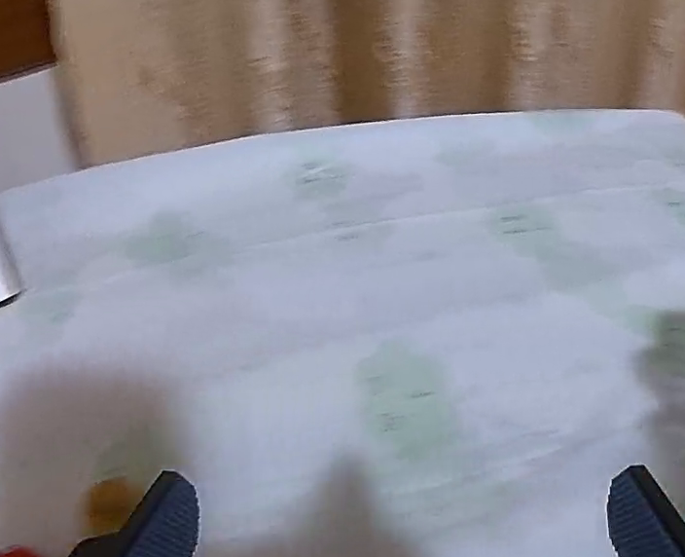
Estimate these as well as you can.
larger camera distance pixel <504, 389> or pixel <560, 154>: pixel <560, 154>
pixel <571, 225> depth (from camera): 36.3 centimetres
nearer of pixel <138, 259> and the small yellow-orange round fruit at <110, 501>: the small yellow-orange round fruit at <110, 501>
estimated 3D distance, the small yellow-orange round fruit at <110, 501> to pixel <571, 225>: 30.7 centimetres
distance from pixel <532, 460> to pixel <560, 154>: 29.2 centimetres
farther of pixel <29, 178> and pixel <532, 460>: pixel <29, 178>
